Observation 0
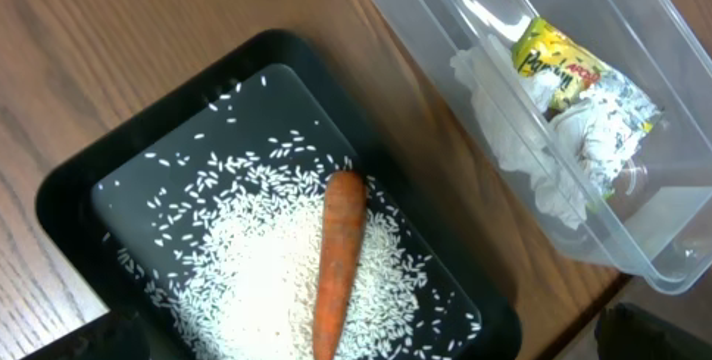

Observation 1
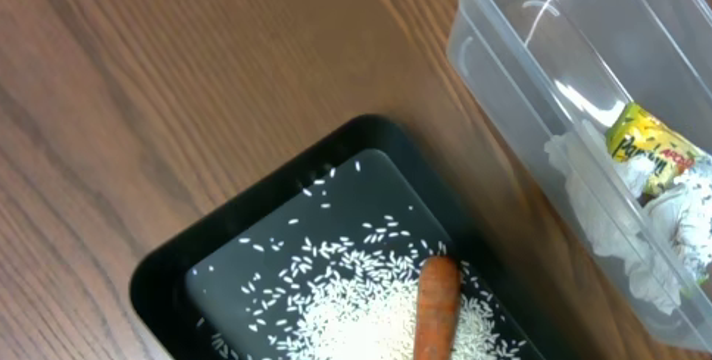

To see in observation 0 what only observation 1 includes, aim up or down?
Up.
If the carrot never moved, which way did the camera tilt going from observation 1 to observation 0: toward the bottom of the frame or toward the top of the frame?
Toward the bottom of the frame.
